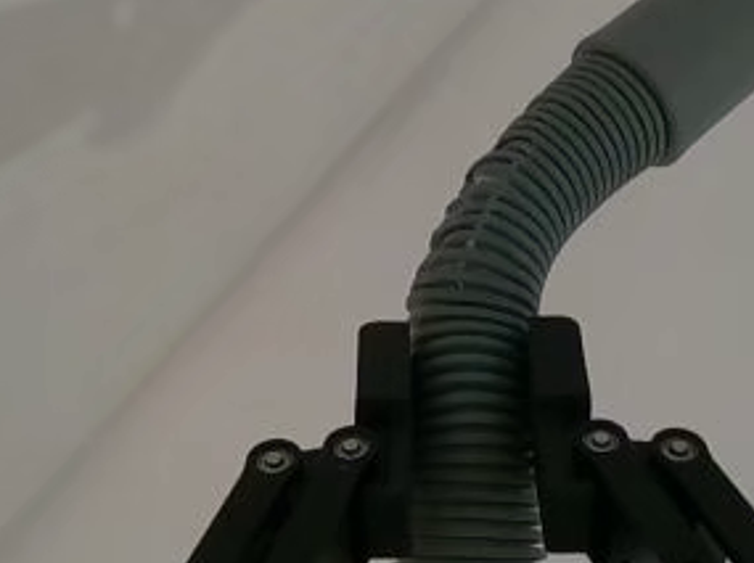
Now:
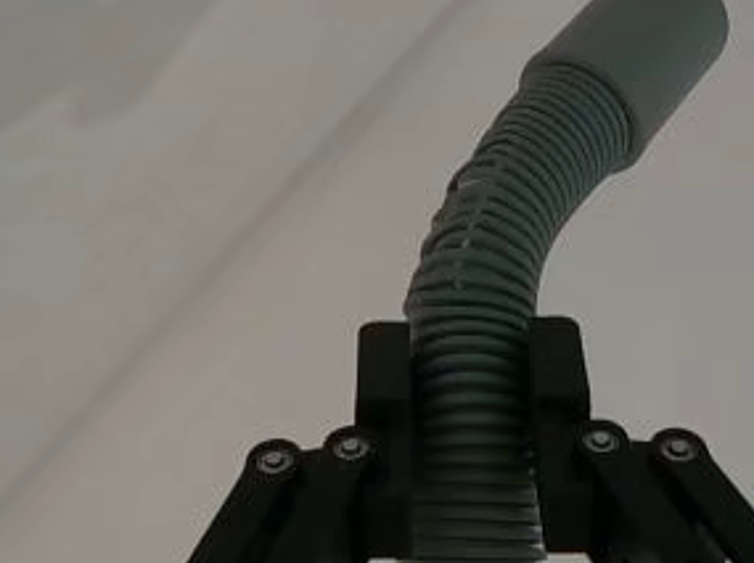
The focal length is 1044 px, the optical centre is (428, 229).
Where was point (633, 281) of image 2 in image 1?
[699, 237]
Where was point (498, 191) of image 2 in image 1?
moved
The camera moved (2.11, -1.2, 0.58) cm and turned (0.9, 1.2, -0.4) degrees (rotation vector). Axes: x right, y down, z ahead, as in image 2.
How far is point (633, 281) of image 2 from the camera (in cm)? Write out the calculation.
Same point in image 1: (699, 237)
Lens distortion: small
With the camera's turn undone = (699, 237) rotated by (-0.9, -1.2, 0.4) degrees = (676, 255)
Shift in x = 676 - 633 = 43 px
Pixels from centre = 676 - 428 = 248 px
Depth = (focal length × move right - pixels from centre × move ahead) / shift = (1044 × 2.11 - 248 × 0.58) / 43 = (2202.84 - 143.84) / 43 = 2059 / 43 = 47.9 cm
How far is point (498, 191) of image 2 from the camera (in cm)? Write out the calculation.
Same point in image 1: it moved, so can't triangulate
Depth by eye ≈ 17.5 cm
